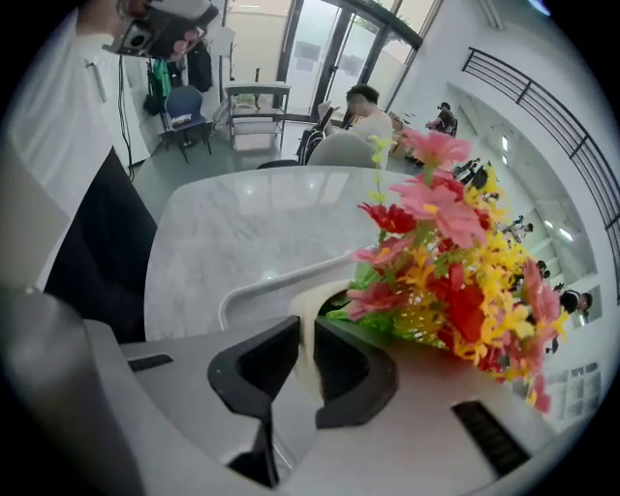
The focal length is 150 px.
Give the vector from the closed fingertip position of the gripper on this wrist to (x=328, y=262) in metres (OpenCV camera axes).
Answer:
(0.032, -0.030, 0.099)

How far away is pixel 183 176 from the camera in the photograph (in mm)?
1227

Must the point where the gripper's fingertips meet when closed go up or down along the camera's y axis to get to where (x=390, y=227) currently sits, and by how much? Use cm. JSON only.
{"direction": "up", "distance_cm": 6.6}

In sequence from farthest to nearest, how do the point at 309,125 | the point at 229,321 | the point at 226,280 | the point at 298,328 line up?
the point at 309,125 > the point at 226,280 > the point at 229,321 > the point at 298,328

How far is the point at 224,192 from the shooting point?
0.253 meters

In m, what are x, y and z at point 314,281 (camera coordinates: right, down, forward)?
(0.005, 0.049, 0.197)

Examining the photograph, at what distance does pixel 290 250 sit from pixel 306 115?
10.628 ft

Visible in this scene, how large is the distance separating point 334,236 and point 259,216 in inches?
5.49

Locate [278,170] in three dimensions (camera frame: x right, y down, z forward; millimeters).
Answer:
(-77, -177, 318)

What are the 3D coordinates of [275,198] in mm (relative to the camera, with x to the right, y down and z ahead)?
(-69, -94, 275)

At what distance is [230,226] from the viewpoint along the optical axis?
0.223m

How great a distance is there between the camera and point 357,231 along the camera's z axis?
0.928ft

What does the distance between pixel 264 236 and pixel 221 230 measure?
7.4cm

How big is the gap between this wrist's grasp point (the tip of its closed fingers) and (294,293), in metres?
0.079

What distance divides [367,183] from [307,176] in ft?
0.587

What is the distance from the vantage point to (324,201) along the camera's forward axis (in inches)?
11.90

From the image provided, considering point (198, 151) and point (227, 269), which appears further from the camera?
point (198, 151)

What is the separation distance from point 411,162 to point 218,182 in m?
4.019

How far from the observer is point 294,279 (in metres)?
0.187

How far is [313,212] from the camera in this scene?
27.9 cm

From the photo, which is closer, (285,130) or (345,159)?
(345,159)

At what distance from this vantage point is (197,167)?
4.343ft

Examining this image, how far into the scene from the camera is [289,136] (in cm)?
202.0

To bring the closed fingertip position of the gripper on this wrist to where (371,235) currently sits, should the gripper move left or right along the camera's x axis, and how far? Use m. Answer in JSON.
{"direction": "right", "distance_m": 0.131}

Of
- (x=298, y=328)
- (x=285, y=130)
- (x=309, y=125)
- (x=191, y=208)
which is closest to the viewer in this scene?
(x=298, y=328)

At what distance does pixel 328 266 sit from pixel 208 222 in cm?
21.1
